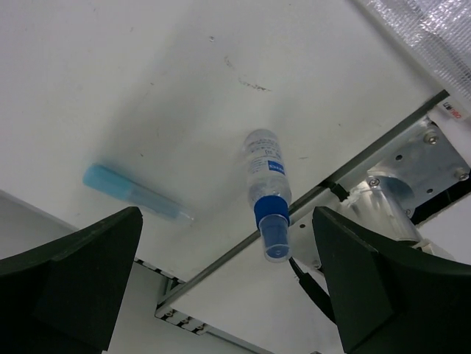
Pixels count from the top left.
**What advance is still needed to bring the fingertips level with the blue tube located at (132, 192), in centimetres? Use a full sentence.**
The blue tube located at (132, 192) lies ahead of the gripper tips, along the gripper axis, by 9.3 centimetres.

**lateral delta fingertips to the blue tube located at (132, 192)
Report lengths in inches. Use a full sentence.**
In the left-right direction, the blue tube located at (132, 192) is displaced from the claw by 3.9 inches to the left.

